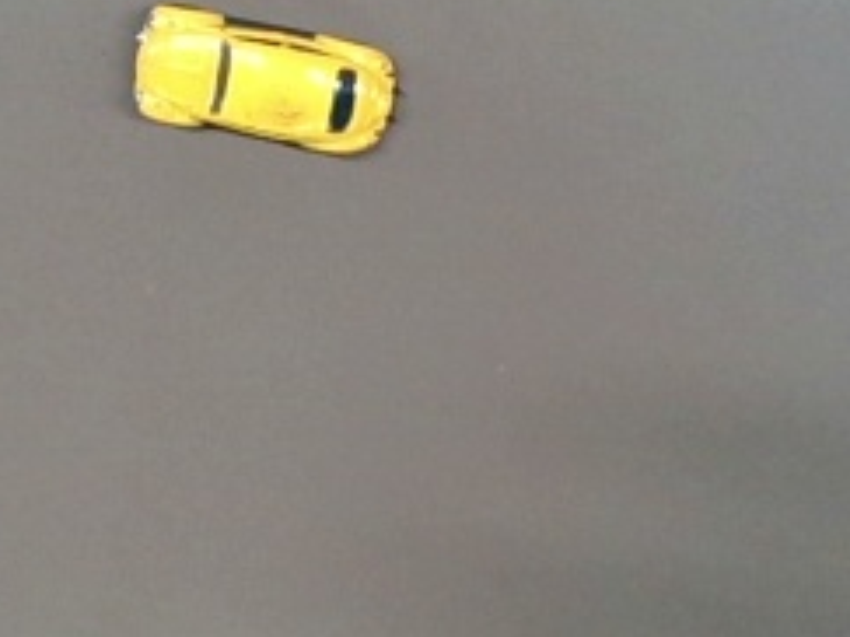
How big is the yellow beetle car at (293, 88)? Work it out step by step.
True size: about 10.7 cm
Edge pixels: (136, 57), (394, 108)
Size in pixels = sqrt((394 - 136)^2 + (108 - 57)^2) = 263 px
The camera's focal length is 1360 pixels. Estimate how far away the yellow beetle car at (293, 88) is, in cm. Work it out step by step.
Depth = focal length * true size / size in pixels = 1360 * 10.7 / 263 = 55.3 cm
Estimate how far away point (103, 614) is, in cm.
63.2
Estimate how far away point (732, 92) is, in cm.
56.5
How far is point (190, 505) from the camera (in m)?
0.619
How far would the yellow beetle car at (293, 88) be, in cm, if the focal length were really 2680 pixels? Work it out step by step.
Depth = focal length * true size / size in pixels = 2680 * 10.7 / 263 = 109.0 cm
